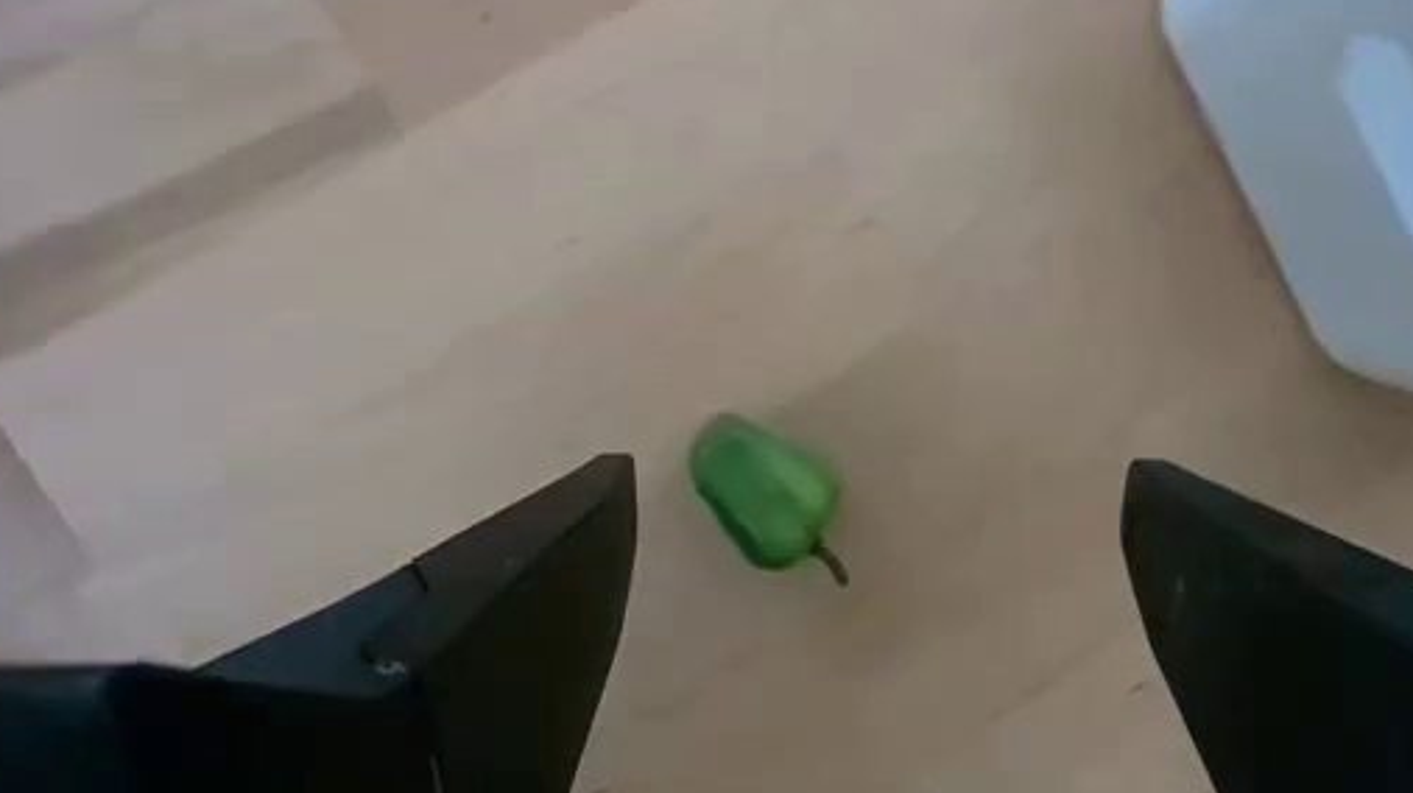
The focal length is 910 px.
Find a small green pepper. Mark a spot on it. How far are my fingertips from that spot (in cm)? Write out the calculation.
Where the fingertips would meet: at (854, 502), depth ≈ 11.0 cm
Small green pepper: at (763, 495), depth ≈ 19.8 cm
Ahead = object depth − fingertip depth = 19.8 − 11.0 = 8.8 cm
Right of the fingertips ≈ -1.2 cm
Down from the fingertips ≈ 1.4 cm
Distance = √(ahead² + right² + down²) = √(8.8² + (-1.2)² + 1.4²) = 9.0 cm
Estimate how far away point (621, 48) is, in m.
0.203
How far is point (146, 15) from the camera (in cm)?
18.9
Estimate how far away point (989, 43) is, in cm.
21.4
